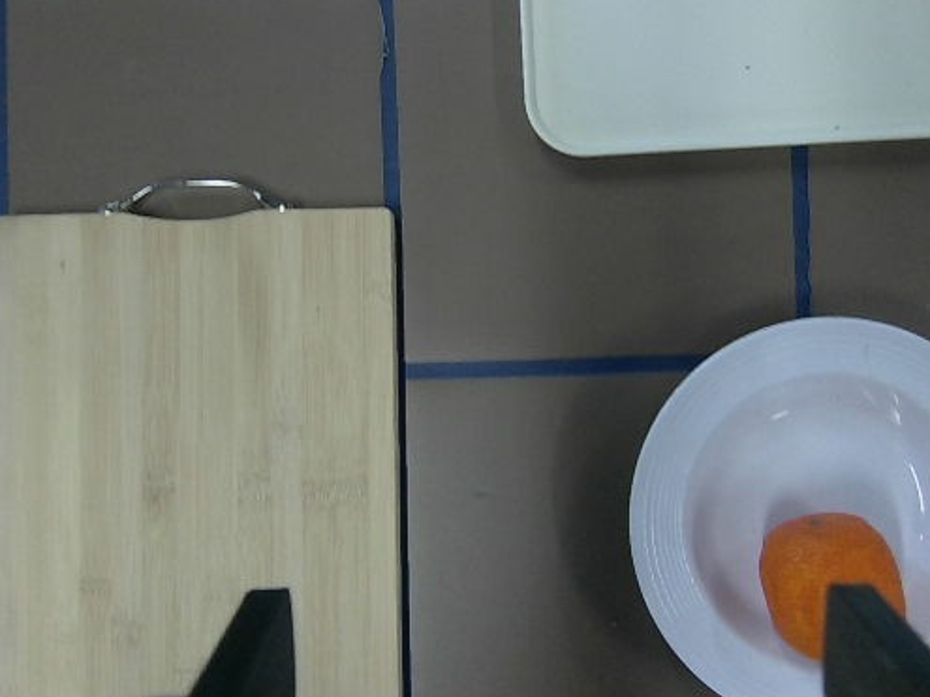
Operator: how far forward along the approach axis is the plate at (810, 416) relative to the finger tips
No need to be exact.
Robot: 34 cm
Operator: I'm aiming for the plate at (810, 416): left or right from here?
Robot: right
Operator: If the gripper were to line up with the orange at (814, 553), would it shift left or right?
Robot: right
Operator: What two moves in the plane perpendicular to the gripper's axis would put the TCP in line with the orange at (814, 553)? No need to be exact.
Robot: 16 cm to the right, 10 cm down
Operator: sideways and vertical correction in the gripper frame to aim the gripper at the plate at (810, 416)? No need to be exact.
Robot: 18 cm to the right, 4 cm down
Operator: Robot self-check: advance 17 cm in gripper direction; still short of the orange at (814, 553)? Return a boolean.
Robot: true
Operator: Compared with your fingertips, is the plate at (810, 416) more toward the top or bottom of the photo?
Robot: top
